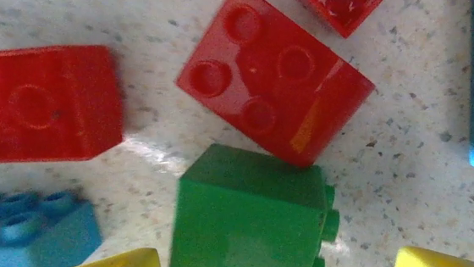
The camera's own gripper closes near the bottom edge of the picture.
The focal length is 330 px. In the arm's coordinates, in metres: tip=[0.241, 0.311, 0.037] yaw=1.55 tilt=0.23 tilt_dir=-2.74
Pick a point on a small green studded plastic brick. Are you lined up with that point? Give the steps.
Small green studded plastic brick: pixel (256, 217)
Spot straight below the gripper: (277, 263)
Error right in the image ≈ -0.004 m
Error up in the image ≈ 0.017 m
Image right, in the arm's axes = (cos(yaw), sin(yaw)) = (cos(1.55), sin(1.55)) = (0.021, 1.000)
Image up, in the arm's axes = (-sin(yaw), cos(yaw)) = (-1.000, 0.021)
Move = error right * image right + error up * image up = -0.004 * (0.021, 1.000) + 0.017 * (-1.000, 0.021) = (-0.017, -0.004) m
Target = tip + move = (0.241, 0.311) + (-0.017, -0.004) = (0.224, 0.307) m
Length of the move = sqrt((-0.017)^2 + (-0.004)^2) = 0.017 m
Lined up (within 0.02 m)? 0.017 < 0.02, so yes
